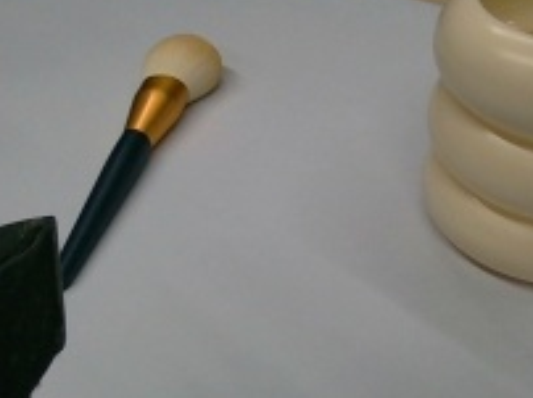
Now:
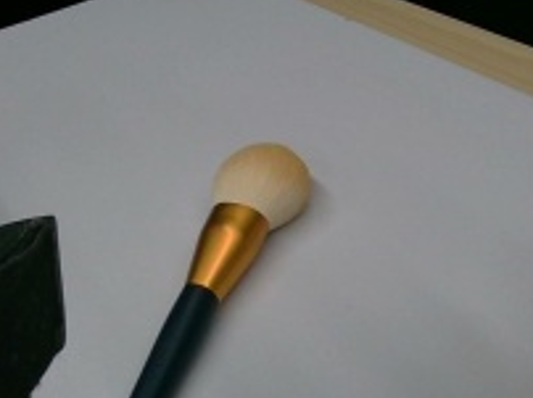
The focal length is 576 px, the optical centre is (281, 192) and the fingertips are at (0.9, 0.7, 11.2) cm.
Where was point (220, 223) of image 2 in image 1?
[149, 88]
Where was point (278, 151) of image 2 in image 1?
[193, 38]
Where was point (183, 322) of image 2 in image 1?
[122, 155]
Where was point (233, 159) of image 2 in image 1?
[158, 45]
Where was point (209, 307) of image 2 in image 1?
[143, 149]
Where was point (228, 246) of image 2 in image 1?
[156, 102]
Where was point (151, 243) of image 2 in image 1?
[94, 120]
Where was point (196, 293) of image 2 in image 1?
[132, 136]
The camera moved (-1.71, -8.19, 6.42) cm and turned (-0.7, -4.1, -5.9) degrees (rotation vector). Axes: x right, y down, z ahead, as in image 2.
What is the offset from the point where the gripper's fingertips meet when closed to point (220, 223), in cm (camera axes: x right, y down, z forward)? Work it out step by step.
Match in image 1: (149, 88)
Lens distortion: small
Corrected for the turn = (149, 88) rotated by (0.7, 4.1, 5.9) degrees = (203, 71)
Parallax in y = 71 - 223 = -152 px
Pixels from centre = 71 - 192 = -121 px
Depth = (focal length · move down - pixels from centre · move ahead) / parallax = (576 · (-8.19) - (-121) · 6.42) / (-152) = (-4717.44 - (-776.82)) / (-152) = -3940.62 / (-152) = 25.9 cm
Right of the camera = (x - centre x) · depth / focal length = (220 - 281) · 25.9 / 576 = -2.7 cm
Down from the camera = (y - centre y) · depth / focal length = (223 - 192) · 25.9 / 576 = 1.4 cm
From the fingertips = (right, down, depth) - fingertips = (-2.7, 1.4, 25.9) - (0.9, 0.7, 11.2) = (-3.6, 0.7, 14.7) cm
Would closing now pinch that exact spot? no
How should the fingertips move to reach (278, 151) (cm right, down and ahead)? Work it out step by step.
Match in image 1: (193, 38)
Lens distortion: small
Corrected for the turn = (193, 38) rotated by (0.7, 4.1, 5.9) degrees = (251, 26)
Parallax in y = 26 - 151 = -125 px
Pixels from centre = 26 - 192 = -166 px
Depth = (focal length · move down - pixels from centre · move ahead) / parallax = (576 · (-8.19) - (-166) · 6.42) / (-125) = (-4717.44 - (-1065.72)) / (-125) = -3651.72 / (-125) = 29.2 cm
Right of the camera = (x - centre x) · depth / focal length = (278 - 281) · 29.2 / 576 = -0.2 cm
Down from the camera = (y - centre y) · depth / focal length = (151 - 192) · 29.2 / 576 = -2.1 cm
From the fingertips = (right, down, depth) - fingertips = (-0.2, -2.1, 29.2) - (0.9, 0.7, 11.2) = (-1.1, -2.8, 18.0) cm
Would closing now pinch that exact spot? no
